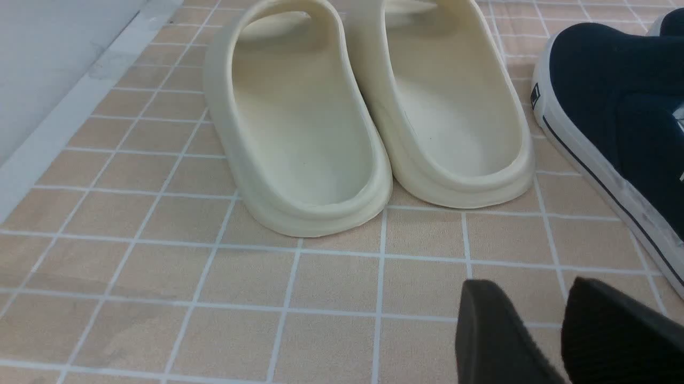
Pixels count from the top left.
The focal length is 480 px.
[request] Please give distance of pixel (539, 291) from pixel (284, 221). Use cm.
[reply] About 14.2 centimetres.
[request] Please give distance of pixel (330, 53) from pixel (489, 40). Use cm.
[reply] About 11.1 centimetres.
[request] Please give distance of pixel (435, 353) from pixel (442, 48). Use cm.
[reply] About 23.3 centimetres.
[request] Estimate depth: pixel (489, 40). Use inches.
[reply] About 13.4 inches.
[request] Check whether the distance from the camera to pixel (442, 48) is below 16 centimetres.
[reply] No.
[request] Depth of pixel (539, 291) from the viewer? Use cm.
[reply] About 25.3 centimetres.
